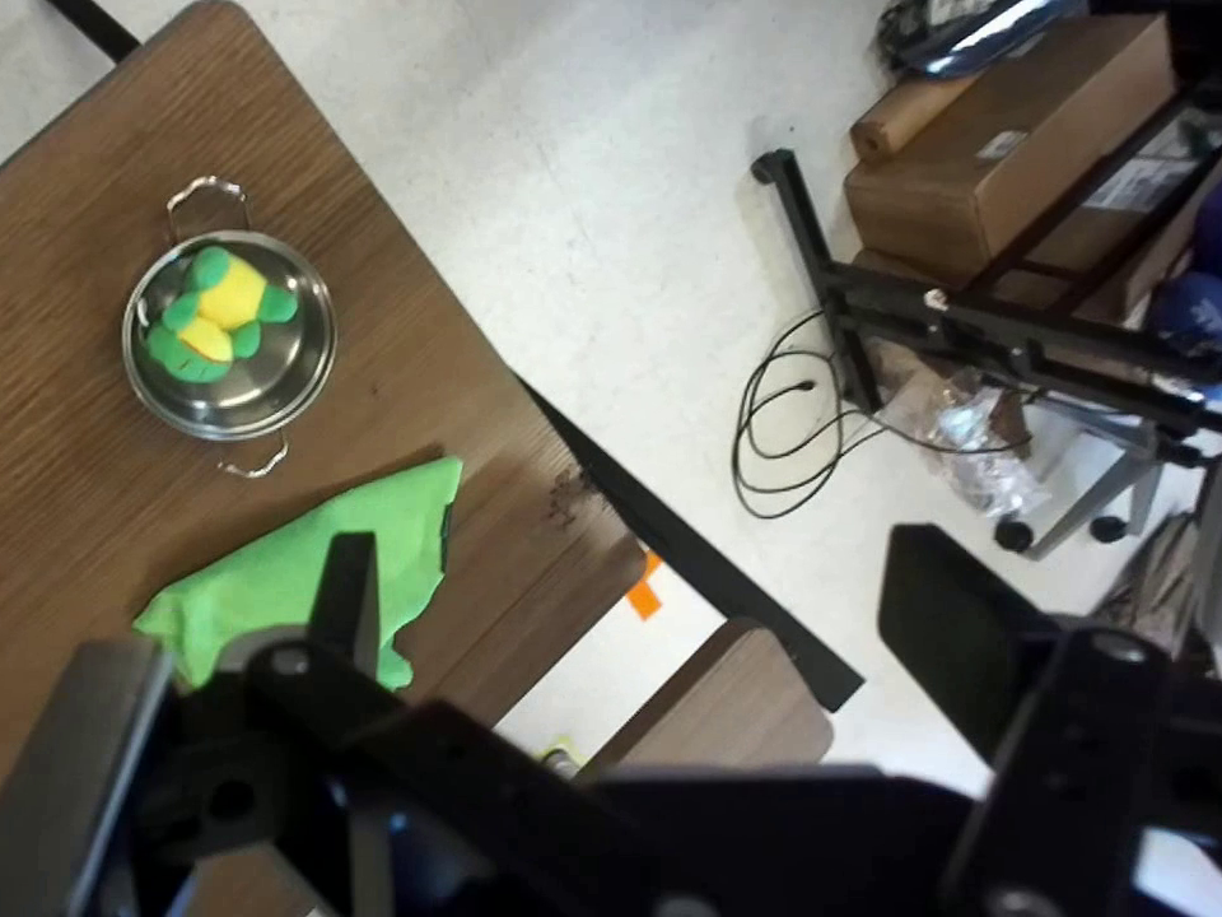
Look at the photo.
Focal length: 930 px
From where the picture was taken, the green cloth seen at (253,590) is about 48.1 centimeters away.
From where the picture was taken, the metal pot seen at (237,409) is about 45.7 centimeters away.
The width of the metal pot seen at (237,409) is 9.5 centimeters.
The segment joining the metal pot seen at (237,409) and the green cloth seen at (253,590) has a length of 9.5 centimeters.
